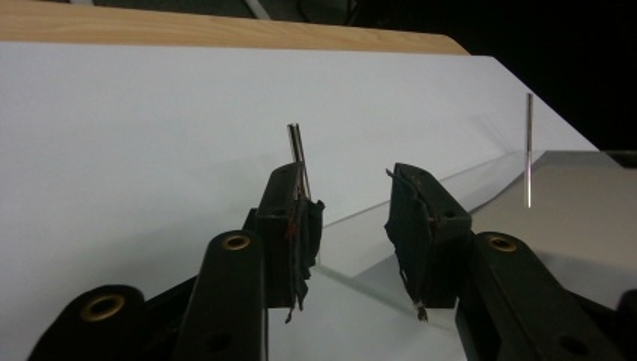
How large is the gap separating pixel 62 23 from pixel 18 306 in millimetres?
226

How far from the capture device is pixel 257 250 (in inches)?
2.68

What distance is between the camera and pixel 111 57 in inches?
8.72

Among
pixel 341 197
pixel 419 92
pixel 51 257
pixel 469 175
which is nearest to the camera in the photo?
pixel 51 257

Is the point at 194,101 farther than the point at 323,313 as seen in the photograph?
Yes

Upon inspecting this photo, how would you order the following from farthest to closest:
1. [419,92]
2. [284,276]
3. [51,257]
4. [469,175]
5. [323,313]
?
[419,92] → [469,175] → [323,313] → [51,257] → [284,276]

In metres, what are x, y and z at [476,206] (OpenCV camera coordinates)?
(0.136, 0.022, 0.279)

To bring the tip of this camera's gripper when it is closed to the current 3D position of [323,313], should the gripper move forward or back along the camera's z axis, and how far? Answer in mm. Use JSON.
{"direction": "forward", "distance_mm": 57}

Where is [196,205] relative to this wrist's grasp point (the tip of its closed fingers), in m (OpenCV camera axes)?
(-0.077, 0.011, 0.067)

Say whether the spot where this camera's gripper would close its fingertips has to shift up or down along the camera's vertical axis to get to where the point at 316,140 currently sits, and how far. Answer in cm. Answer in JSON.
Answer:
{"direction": "up", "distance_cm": 3.3}

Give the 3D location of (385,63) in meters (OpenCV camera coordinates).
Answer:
(0.079, -0.139, 0.387)

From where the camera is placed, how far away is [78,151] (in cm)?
17.1

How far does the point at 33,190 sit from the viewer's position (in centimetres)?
15.1

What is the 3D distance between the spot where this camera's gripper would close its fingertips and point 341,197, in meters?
0.114

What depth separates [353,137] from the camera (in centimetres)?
27.2

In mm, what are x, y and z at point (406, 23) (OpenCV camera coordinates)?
(327, -586, 1208)

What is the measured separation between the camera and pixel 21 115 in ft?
0.561

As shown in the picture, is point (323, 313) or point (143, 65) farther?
point (143, 65)

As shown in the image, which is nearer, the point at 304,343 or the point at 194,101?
the point at 304,343

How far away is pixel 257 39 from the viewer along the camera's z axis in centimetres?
34.5

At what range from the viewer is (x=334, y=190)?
226mm

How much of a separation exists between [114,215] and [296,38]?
0.974ft

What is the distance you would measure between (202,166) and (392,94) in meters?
0.227

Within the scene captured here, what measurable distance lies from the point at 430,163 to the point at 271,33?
8.85 inches

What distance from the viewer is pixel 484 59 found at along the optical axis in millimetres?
556

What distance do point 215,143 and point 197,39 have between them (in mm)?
150

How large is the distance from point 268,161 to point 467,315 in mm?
168
